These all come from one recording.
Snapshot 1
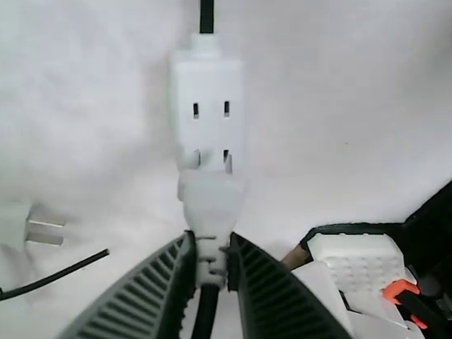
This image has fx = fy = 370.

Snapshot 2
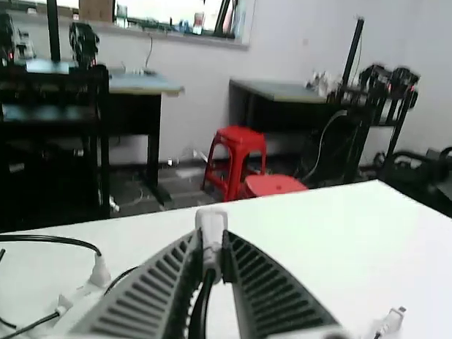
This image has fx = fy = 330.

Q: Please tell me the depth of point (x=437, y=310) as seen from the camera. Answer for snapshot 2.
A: It's about 0.393 m away.
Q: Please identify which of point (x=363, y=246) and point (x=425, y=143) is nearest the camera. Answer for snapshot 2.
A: Point (x=363, y=246) is closer.
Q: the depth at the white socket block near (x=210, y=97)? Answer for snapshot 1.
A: It's about 0.138 m away.
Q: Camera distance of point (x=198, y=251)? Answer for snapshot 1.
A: Looks like 0.122 m.
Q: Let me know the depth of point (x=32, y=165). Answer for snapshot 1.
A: Its depth is about 0.166 m.
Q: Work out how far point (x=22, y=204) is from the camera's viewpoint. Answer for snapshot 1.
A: Roughly 0.176 m.
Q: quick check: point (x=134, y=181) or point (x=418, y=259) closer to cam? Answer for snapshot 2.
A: Point (x=418, y=259) is closer to the camera.
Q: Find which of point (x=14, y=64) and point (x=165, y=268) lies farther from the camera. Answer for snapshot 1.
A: Point (x=14, y=64), by depth.
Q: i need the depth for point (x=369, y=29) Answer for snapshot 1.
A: Somewhere near 0.150 m.
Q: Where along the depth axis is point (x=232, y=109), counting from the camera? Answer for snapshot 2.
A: Depth: 2.210 m.
